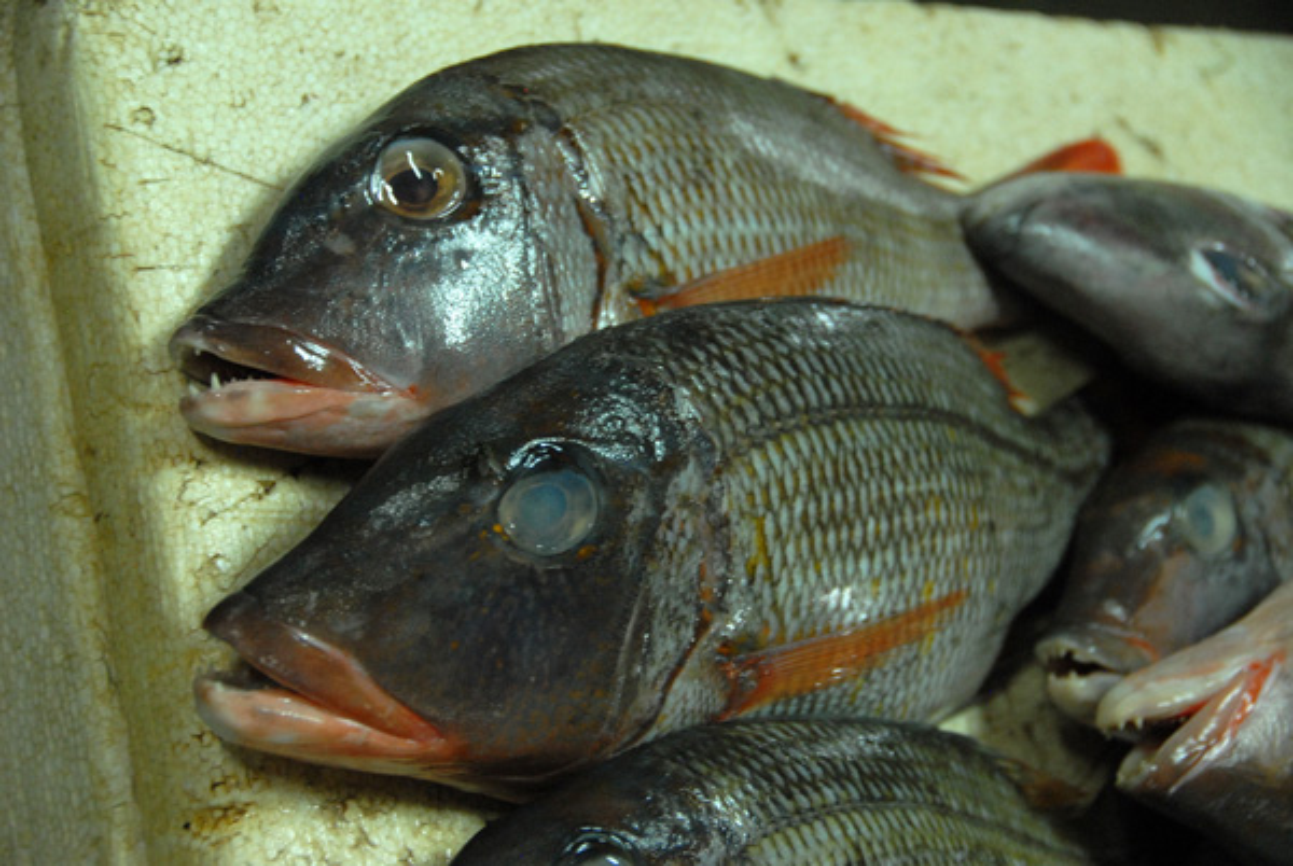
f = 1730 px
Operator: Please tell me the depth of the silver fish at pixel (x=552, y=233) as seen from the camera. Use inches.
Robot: 25.6
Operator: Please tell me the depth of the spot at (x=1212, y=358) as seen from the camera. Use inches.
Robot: 32.5
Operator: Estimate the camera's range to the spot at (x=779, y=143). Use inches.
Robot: 29.3
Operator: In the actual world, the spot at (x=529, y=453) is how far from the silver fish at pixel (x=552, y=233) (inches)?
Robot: 4.0
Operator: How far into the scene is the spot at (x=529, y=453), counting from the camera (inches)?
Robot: 23.4
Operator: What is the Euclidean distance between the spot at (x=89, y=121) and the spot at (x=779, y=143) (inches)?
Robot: 11.2
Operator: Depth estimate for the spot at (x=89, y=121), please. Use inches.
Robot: 26.6
